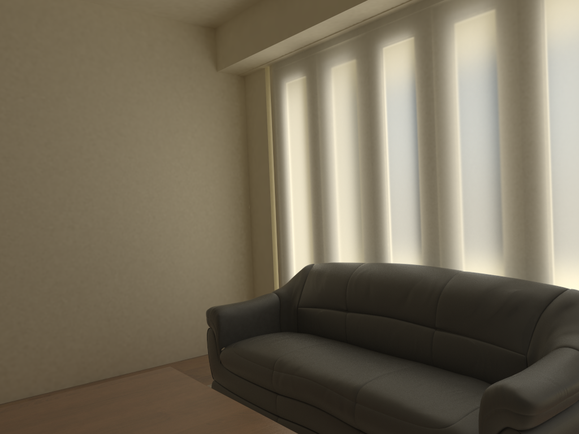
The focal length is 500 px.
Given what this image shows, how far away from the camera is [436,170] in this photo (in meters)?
3.16

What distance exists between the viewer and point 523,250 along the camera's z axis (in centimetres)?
274

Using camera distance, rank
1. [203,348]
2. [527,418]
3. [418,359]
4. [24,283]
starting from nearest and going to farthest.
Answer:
[527,418], [418,359], [24,283], [203,348]

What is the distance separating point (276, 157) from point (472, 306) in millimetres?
2409

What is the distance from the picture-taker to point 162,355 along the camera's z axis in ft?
14.2

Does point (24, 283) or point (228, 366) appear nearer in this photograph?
point (228, 366)

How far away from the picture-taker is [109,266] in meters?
4.04

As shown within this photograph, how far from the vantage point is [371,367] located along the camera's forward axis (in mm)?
2576

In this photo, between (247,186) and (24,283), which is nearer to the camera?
(24,283)

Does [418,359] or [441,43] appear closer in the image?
[418,359]

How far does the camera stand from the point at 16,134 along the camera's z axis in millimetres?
3647

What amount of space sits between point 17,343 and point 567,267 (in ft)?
11.9

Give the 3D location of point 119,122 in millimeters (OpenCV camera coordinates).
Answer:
(-1396, -771, 4107)

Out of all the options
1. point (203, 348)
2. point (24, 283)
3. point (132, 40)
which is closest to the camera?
point (24, 283)

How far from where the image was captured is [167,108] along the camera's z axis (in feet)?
14.3

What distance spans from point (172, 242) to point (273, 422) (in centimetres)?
269

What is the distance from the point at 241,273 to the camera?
15.8 feet

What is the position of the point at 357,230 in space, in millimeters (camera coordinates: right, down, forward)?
(503, 99, 3731)

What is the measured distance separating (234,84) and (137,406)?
11.0 feet

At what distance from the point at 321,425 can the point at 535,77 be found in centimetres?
213

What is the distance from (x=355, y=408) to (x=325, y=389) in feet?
0.68

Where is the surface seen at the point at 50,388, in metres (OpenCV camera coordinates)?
(-1.80, 1.29, 3.77)

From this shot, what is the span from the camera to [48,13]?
379 cm
